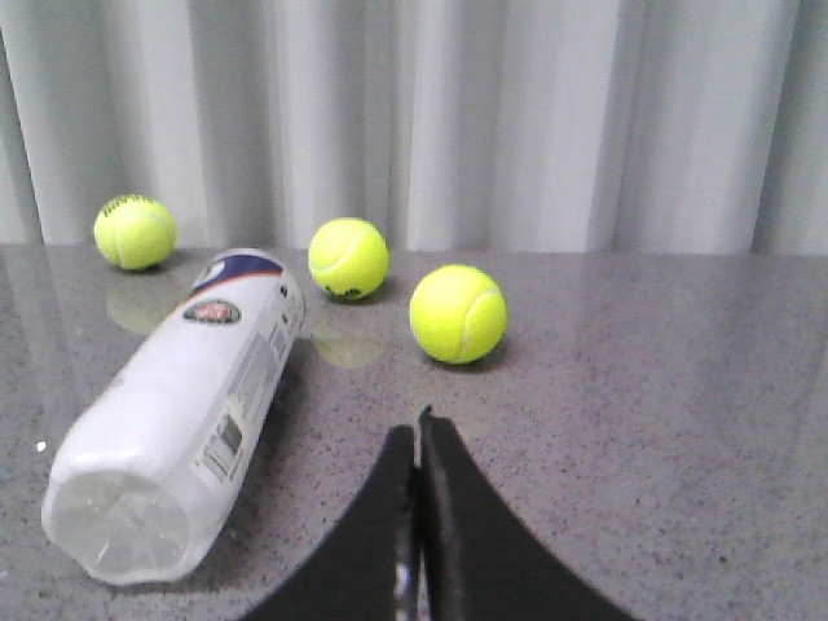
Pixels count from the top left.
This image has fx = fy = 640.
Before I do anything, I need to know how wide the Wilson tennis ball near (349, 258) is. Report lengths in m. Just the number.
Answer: 0.068
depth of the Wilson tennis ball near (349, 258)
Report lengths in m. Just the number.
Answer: 0.522
